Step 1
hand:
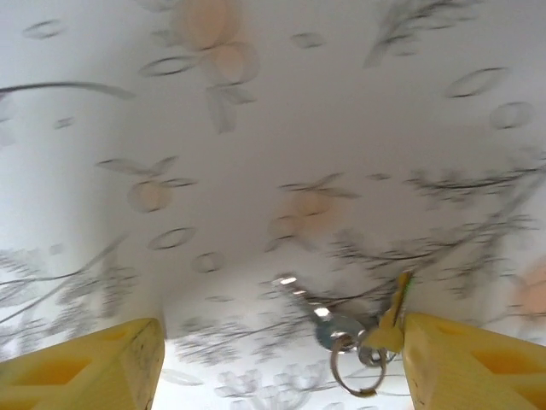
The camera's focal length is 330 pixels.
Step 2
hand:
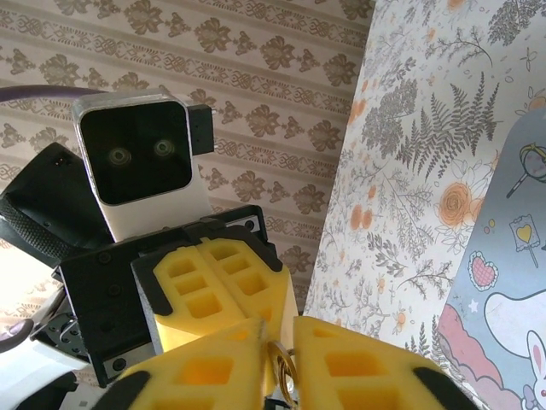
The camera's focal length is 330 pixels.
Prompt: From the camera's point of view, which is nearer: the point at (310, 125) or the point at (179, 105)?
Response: the point at (179, 105)

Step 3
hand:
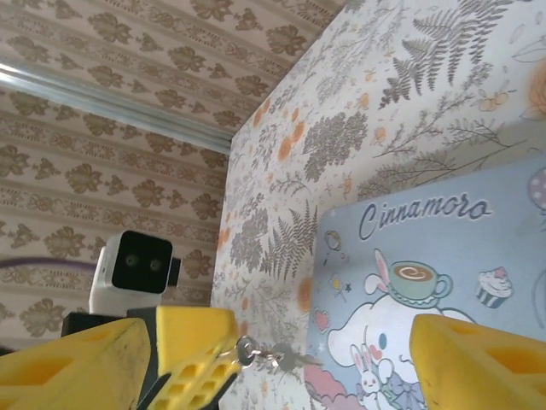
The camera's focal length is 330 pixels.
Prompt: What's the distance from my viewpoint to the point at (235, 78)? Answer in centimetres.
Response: roughly 67.3 centimetres

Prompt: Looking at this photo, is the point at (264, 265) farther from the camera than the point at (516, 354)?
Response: yes

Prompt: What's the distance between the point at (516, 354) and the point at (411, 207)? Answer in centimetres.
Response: roughly 11.5 centimetres

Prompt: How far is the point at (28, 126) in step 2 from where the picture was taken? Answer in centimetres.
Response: roughly 64.9 centimetres

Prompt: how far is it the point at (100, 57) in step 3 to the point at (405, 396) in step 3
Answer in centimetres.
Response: roughly 73.6 centimetres

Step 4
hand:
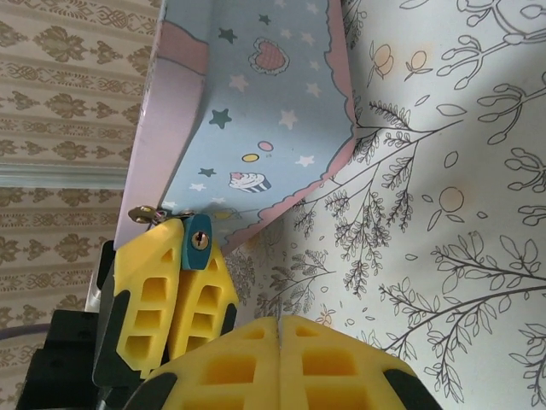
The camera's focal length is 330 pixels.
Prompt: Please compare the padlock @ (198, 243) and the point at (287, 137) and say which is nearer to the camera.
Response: the point at (287, 137)

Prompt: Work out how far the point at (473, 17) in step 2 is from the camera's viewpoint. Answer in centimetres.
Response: roughly 32.4 centimetres

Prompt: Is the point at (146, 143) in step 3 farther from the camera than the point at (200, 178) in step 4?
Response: yes

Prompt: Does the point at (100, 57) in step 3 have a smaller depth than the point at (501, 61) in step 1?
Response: no

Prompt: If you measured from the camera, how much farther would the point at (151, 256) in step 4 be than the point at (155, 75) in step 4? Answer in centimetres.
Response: roughly 4.9 centimetres

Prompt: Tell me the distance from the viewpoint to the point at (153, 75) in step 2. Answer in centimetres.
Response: roughly 66.4 centimetres

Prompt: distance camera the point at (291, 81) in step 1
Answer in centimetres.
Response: roughly 7.2 centimetres

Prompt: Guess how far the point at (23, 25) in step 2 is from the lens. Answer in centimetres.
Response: roughly 62.4 centimetres

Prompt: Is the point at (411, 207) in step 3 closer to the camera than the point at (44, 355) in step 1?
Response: no

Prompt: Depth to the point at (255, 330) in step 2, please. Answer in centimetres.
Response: roughly 8.0 centimetres

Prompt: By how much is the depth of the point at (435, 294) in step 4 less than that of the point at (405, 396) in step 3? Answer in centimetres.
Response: 3.7 centimetres

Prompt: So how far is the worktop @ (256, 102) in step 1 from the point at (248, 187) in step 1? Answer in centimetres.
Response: roughly 2.0 centimetres

